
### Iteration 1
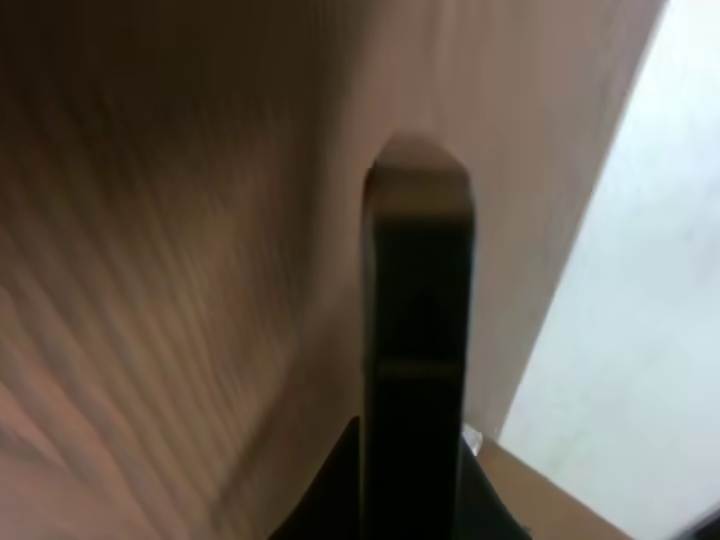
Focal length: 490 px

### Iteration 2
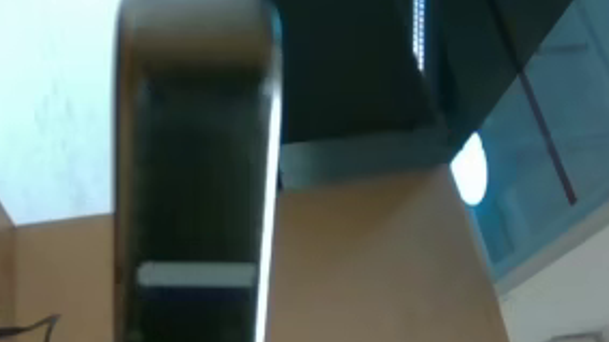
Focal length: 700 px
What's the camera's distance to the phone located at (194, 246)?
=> 5.8 cm or so.
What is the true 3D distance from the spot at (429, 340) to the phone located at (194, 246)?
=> 114.0 cm
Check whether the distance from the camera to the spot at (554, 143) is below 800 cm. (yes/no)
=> Yes
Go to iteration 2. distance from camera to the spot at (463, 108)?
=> Estimated at 120.6 cm.
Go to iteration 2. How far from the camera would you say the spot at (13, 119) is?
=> The spot at (13, 119) sits about 84.9 cm away.
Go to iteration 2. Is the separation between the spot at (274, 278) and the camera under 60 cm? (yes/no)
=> No
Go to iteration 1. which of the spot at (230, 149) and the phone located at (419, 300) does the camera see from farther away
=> The spot at (230, 149) sits farther back.
